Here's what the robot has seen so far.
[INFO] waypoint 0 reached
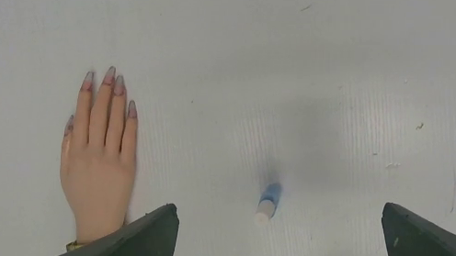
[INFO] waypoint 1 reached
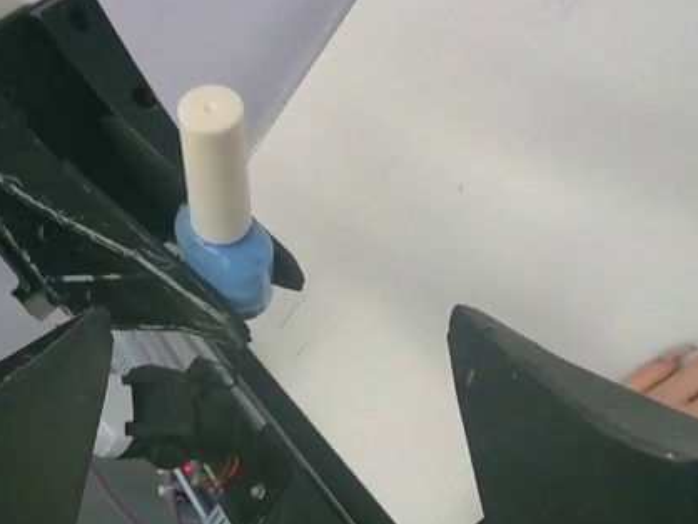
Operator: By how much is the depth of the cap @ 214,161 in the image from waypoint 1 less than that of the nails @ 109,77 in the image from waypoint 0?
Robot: 25.6 cm
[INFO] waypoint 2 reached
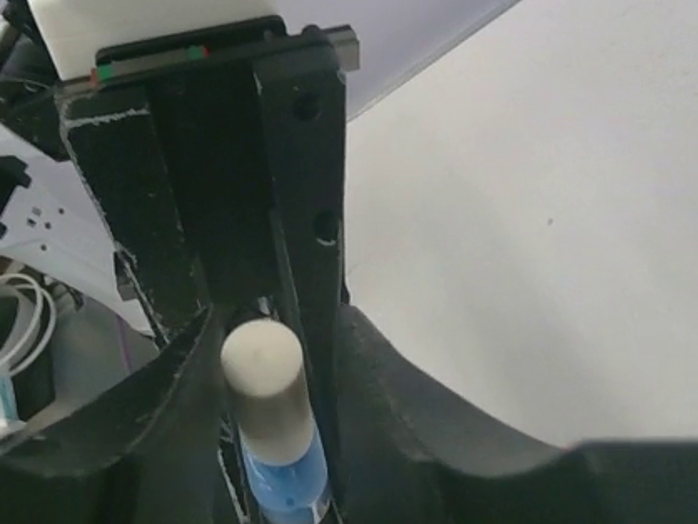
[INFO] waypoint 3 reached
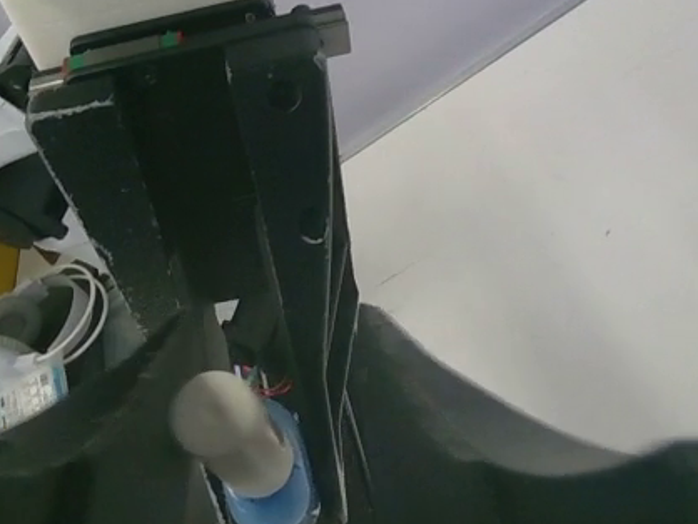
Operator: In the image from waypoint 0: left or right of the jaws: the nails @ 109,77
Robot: left
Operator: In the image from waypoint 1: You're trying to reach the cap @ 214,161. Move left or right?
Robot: left
